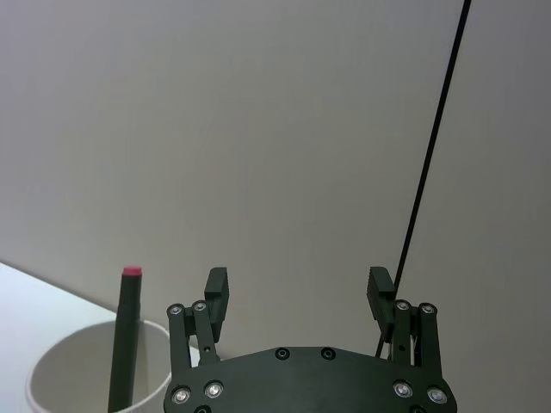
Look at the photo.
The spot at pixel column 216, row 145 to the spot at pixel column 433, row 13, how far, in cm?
20.3 cm
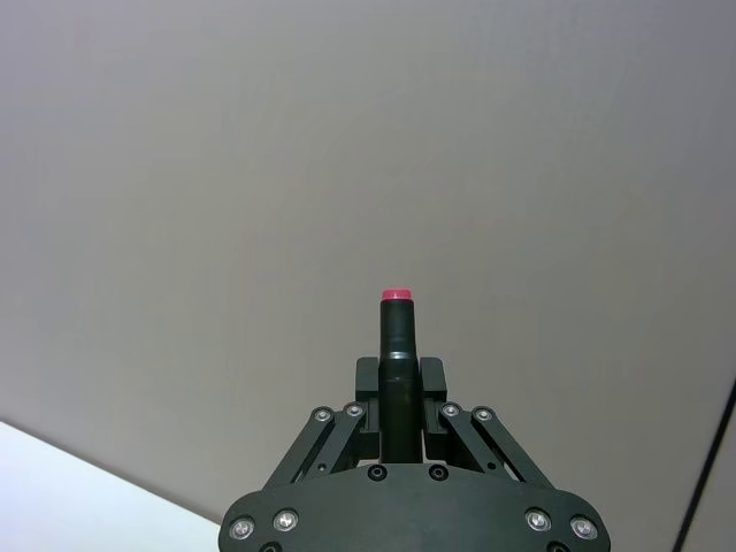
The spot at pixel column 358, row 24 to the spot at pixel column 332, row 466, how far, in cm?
24.0 cm
